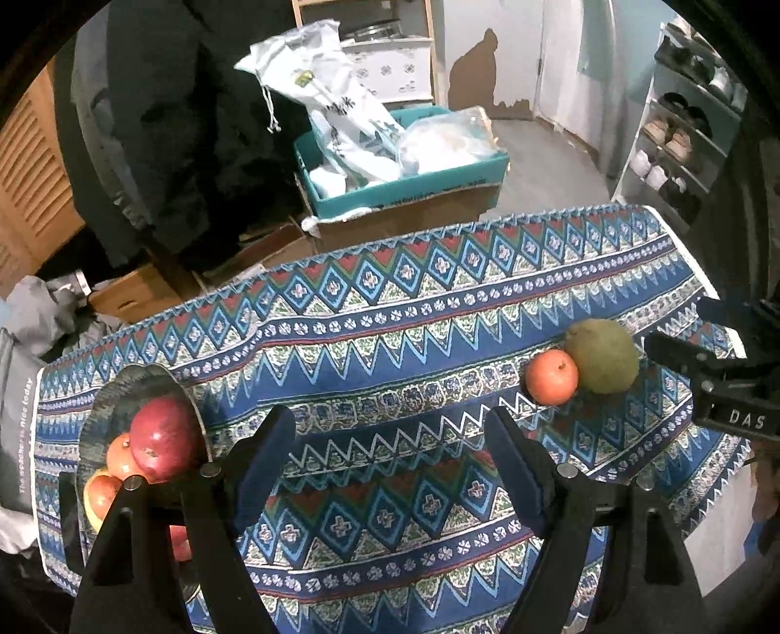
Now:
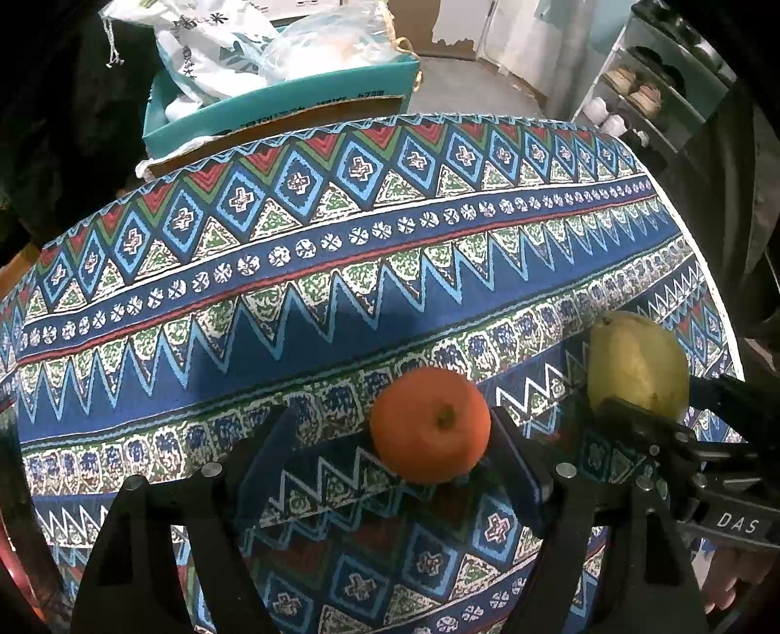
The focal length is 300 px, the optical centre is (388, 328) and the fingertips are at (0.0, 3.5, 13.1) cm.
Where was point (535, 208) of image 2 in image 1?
[593, 272]
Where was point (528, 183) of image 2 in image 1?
[588, 256]
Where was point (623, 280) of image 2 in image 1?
[648, 311]
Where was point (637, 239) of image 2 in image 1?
[660, 283]
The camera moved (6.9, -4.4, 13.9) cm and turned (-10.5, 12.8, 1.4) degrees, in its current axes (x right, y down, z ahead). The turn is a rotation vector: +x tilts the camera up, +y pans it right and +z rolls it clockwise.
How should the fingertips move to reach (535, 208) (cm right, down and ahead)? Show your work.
In image 1: (593, 272)
Lens distortion: too large to triangulate
Estimated depth ~ 18.0 cm
Right of the camera ~ 10.3 cm
Down from the camera ~ -8.4 cm
Offset = (right, down, depth) - fingertips = (10.3, -8.4, 18.0) - (0.0, 3.5, 13.1) = (10.3, -11.9, 4.9) cm
Would closing now pinch that exact spot? no
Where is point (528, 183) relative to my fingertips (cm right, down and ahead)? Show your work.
In image 1: (588, 256)
Lens distortion: too large to triangulate
Estimated depth ~ 18.2 cm
Right of the camera ~ 10.2 cm
Down from the camera ~ -10.5 cm
Offset = (right, down, depth) - fingertips = (10.2, -10.5, 18.2) - (0.0, 3.5, 13.1) = (10.2, -14.0, 5.1) cm
Would closing now pinch that exact spot? no
